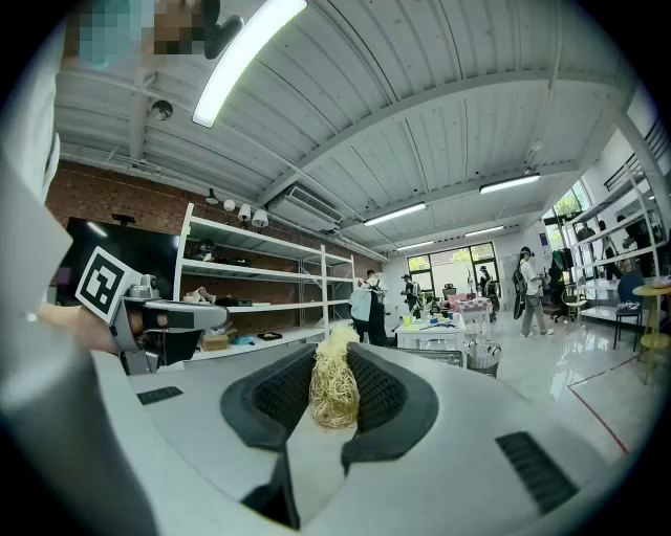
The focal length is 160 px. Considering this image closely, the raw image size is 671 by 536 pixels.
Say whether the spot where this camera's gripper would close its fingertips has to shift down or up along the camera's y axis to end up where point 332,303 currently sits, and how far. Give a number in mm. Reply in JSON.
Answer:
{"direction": "down", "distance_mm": 609}

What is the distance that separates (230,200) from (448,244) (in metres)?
6.122

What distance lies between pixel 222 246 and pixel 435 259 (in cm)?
608.4

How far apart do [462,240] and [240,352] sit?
643.4cm

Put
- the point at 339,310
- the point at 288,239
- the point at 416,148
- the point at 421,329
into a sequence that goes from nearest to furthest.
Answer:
the point at 421,329, the point at 416,148, the point at 288,239, the point at 339,310

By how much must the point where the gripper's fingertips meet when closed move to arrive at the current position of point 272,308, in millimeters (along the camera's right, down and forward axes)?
(-713, 466, 1661)

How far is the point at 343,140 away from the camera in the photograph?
144.5 cm

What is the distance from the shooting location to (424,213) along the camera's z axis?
3386 millimetres

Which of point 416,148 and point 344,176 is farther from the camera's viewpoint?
point 344,176

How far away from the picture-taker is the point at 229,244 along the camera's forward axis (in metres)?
1.965

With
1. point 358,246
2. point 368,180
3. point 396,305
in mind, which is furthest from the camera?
point 396,305

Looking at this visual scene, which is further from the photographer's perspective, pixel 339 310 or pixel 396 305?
pixel 396 305

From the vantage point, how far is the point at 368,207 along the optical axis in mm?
3250

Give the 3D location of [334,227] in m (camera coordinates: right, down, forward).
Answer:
(0.045, -0.811, 3.395)

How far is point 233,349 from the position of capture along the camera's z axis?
131.4 cm

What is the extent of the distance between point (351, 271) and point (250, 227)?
2198 millimetres

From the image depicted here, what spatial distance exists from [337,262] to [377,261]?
3.356 meters

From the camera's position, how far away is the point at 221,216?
2.119 m

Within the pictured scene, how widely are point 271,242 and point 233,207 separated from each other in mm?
638

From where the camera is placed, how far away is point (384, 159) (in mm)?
1957

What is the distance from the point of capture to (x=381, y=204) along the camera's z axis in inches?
122.57

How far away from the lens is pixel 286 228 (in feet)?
9.753

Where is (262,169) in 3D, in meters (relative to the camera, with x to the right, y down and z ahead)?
(-1.014, -1.385, 1.969)

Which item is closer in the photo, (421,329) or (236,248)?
(421,329)

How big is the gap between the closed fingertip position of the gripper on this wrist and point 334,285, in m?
3.587

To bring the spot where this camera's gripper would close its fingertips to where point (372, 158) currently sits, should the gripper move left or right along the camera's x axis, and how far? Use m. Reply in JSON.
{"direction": "right", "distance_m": 0.568}

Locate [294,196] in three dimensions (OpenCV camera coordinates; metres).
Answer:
(-0.583, -1.032, 2.233)
